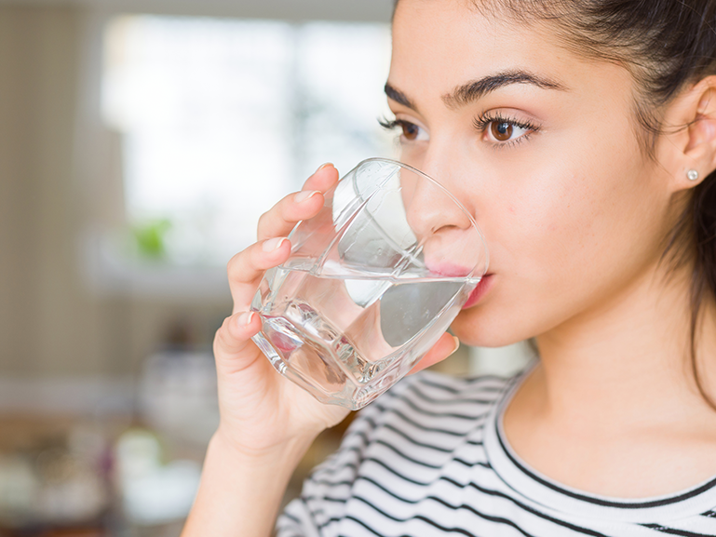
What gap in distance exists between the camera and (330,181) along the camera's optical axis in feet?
2.57

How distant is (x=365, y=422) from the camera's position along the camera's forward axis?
113cm

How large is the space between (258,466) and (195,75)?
6.02 meters

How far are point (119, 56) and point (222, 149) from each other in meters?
0.96

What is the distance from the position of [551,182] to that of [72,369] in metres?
6.30

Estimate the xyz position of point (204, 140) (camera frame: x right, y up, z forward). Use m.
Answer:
(-1.07, 0.89, 6.62)

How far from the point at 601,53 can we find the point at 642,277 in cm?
24

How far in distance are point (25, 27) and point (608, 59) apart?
253 inches

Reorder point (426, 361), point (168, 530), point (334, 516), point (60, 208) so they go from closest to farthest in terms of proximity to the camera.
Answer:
point (426, 361), point (334, 516), point (168, 530), point (60, 208)

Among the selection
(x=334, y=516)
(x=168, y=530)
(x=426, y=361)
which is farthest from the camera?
(x=168, y=530)

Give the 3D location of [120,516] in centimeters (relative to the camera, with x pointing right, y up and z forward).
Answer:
(-81, -84, 317)

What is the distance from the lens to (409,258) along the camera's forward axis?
0.74 metres

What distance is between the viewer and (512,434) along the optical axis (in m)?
0.97

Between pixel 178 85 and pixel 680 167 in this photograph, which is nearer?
pixel 680 167

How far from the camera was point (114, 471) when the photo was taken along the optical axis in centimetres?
332

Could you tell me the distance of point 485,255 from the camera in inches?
29.9

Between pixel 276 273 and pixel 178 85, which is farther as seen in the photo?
pixel 178 85

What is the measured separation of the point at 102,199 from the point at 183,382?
2195mm

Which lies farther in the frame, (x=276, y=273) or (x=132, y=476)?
(x=132, y=476)

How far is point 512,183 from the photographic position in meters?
0.79

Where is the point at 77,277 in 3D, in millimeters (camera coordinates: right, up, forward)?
(-1958, -69, 6622)

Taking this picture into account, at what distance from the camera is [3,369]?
6.62 m

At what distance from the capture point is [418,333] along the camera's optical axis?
76 centimetres
